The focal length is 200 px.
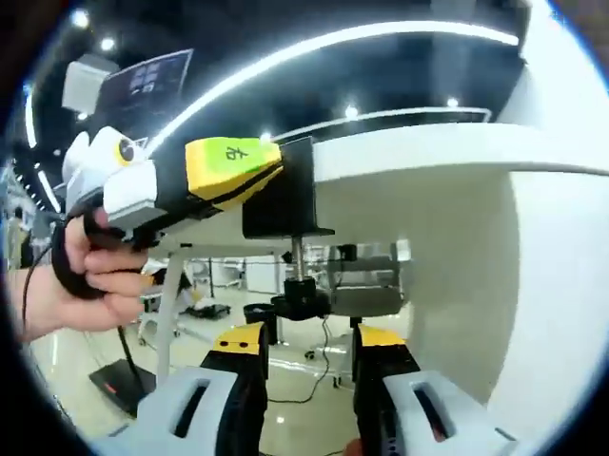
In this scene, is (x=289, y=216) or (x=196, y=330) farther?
(x=196, y=330)

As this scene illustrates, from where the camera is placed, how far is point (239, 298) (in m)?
2.631

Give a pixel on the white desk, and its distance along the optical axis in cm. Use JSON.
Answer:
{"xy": [419, 161], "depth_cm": 8.3}

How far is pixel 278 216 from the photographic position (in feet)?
0.355

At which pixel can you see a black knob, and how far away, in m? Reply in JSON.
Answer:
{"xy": [303, 304], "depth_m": 0.117}

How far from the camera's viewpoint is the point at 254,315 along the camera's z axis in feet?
4.157

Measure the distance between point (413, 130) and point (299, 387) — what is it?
3.538ft

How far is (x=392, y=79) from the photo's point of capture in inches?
81.88

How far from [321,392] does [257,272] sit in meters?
2.591

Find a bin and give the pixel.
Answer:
(255, 318)

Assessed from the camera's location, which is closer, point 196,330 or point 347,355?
point 347,355

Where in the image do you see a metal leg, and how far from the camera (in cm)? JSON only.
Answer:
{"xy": [171, 313], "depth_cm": 53.8}

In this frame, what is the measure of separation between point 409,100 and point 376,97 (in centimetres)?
55.4

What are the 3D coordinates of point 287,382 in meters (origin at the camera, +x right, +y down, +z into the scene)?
(-0.134, 0.788, 0.803)

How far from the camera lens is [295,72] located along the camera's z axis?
6.842ft

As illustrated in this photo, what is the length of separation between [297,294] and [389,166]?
0.298 ft

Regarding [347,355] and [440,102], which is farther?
[440,102]

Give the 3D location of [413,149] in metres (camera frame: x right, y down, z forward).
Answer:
(0.049, -0.039, 0.084)

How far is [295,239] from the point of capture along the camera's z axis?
126 mm

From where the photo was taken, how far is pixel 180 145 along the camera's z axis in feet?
0.255

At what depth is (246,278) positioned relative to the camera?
3220 millimetres

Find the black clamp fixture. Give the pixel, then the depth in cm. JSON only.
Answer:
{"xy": [281, 190], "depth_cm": 10.8}
